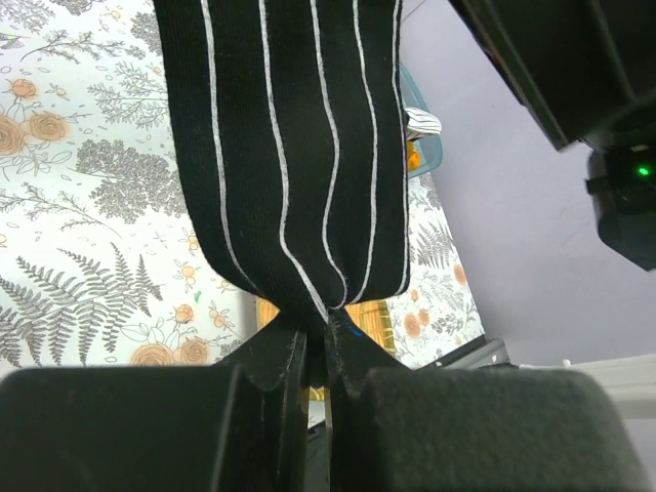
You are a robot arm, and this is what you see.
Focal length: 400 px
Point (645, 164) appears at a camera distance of 225 mm.
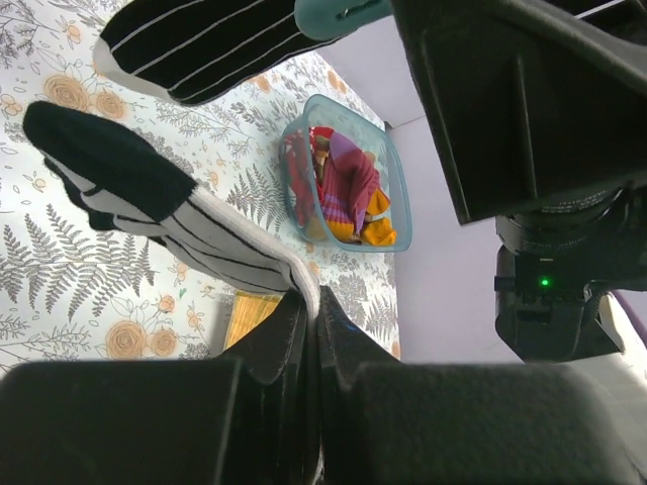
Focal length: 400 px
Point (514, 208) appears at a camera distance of 132 mm.
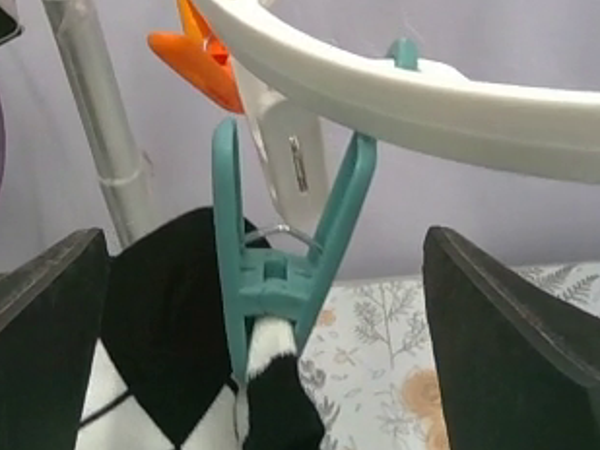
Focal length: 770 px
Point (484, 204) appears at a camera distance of 642 mm.
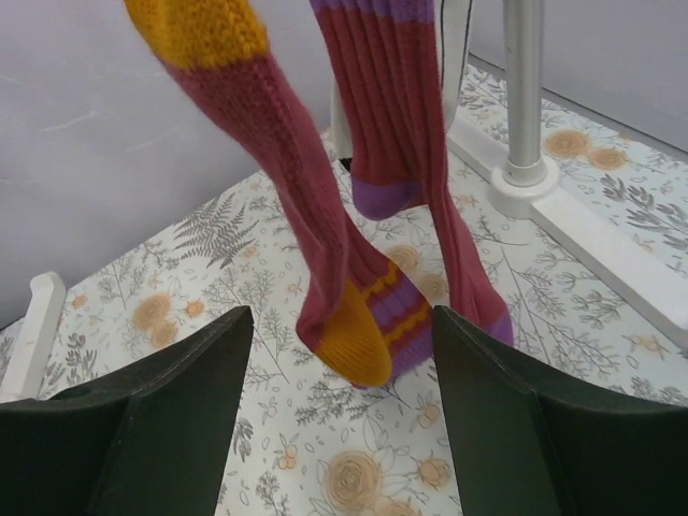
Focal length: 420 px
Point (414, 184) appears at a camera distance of 221 mm.
